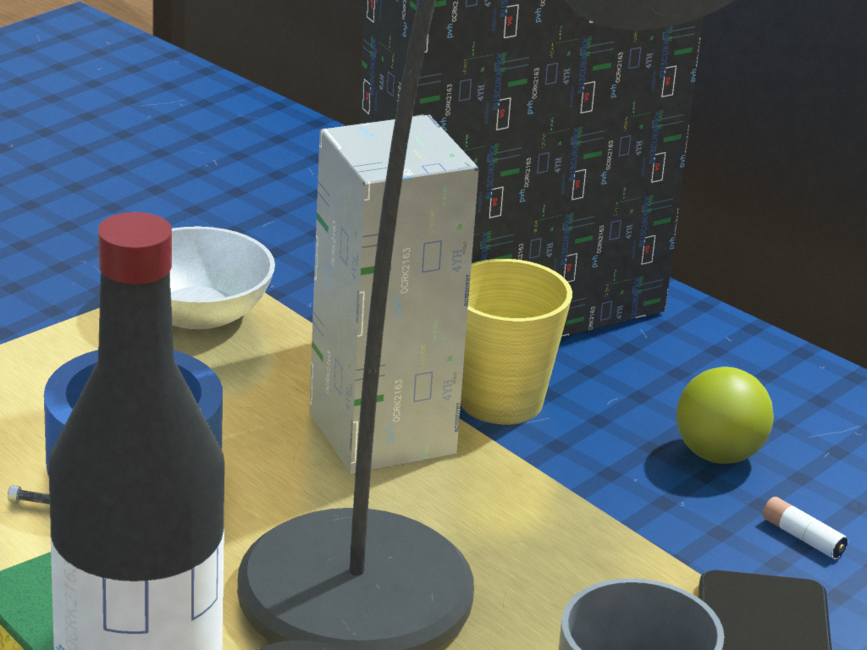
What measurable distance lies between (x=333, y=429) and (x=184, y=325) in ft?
0.483

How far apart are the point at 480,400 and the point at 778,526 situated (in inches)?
7.65

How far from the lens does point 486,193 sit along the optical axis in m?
1.393

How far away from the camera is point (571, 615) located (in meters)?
1.085

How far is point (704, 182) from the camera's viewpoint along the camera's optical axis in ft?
5.518

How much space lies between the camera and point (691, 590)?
126.4 cm

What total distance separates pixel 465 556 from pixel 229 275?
0.313 meters

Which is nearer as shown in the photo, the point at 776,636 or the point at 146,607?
the point at 146,607

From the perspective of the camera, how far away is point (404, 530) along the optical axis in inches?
49.82

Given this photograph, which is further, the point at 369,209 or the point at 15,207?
the point at 15,207

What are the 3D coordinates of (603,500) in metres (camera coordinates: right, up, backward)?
(0.097, -0.101, -1.336)

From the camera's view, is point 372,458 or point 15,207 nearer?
point 372,458

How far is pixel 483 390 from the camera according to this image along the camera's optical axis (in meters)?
1.385

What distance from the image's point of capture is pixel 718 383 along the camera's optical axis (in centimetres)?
134.8

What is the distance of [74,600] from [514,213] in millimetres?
485

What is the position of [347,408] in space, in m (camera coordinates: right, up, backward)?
(-0.049, -0.047, -1.325)

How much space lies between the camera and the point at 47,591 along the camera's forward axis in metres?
1.187
